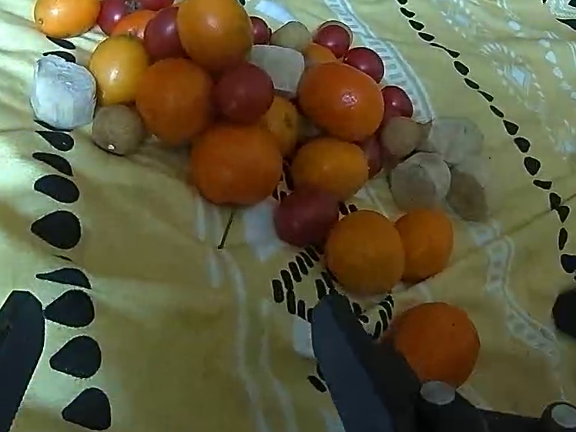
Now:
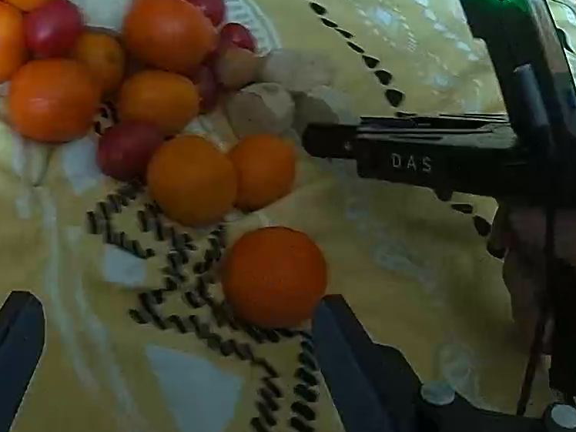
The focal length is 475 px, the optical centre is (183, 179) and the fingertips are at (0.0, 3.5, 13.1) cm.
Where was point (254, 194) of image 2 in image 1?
[418, 268]
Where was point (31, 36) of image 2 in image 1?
[222, 101]
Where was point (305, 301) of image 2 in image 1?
[458, 373]
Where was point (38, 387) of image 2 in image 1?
out of view
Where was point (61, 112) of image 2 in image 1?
[249, 179]
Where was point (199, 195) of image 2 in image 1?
[372, 268]
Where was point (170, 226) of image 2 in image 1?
[343, 295]
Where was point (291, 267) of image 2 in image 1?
[448, 341]
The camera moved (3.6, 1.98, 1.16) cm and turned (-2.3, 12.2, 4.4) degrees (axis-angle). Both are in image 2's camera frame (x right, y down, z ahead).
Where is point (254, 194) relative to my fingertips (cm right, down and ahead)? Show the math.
Same point in image 1: (418, 268)
Lens distortion: too large to triangulate
Depth by eye ≈ 21.2 cm
Right of the camera = (x − centre x) × depth / focal length = (254 − 183) × 21.2 / 475 = 3.2 cm
Down from the camera = (y − centre y) × depth / focal length = (194 − 179) × 21.2 / 475 = 0.7 cm
Offset = (right, down, depth) − fingertips = (3.2, 0.7, 21.2) − (0.0, 3.5, 13.1) = (3.2, -2.8, 8.1) cm
Would the fingertips close on that exact spot? no
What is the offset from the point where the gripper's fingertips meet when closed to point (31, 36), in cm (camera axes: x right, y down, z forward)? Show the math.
Same point in image 1: (222, 101)
Lens distortion: too large to triangulate
Depth by eye ≈ 18.8 cm
Right of the camera ≈ -6.4 cm
Down from the camera ≈ -6.1 cm
Offset = (right, down, depth) − fingertips = (-6.4, -6.1, 18.8) − (0.0, 3.5, 13.1) = (-6.4, -9.6, 5.7) cm
Would the fingertips close on that exact spot? no
